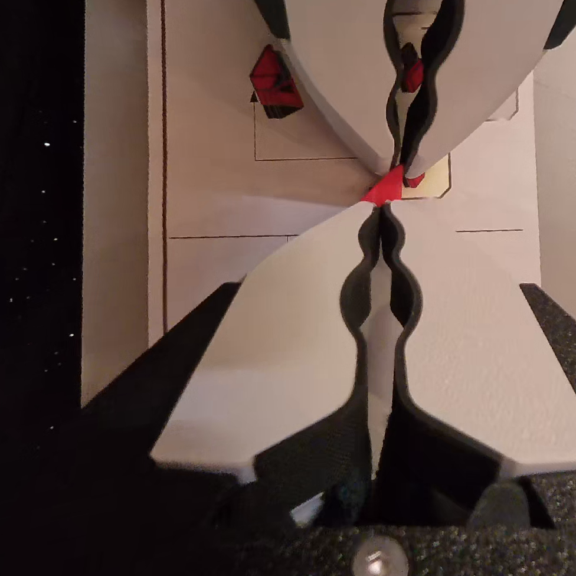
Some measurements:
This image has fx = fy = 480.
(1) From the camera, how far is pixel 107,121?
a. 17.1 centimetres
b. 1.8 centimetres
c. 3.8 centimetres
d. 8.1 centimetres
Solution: a. 17.1 centimetres
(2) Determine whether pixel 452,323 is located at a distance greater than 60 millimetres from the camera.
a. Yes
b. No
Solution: a. Yes
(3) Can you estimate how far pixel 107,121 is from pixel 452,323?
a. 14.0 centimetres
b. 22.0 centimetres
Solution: a. 14.0 centimetres
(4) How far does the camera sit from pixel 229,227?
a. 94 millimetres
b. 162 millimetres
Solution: b. 162 millimetres
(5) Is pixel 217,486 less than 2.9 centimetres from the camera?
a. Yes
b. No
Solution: b. No
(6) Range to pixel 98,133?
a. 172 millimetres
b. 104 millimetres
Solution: a. 172 millimetres
